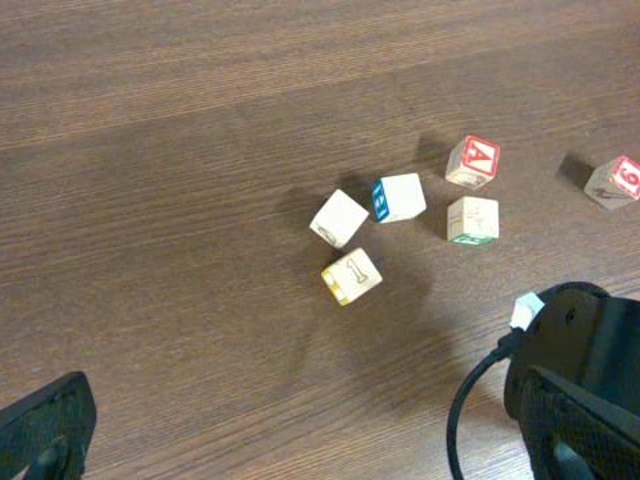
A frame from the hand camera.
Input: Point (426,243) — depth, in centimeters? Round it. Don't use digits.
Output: Thirty-seven centimetres
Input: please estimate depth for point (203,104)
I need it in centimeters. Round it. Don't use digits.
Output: Thirty-six centimetres
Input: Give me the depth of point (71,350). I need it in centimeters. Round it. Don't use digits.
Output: Thirty centimetres
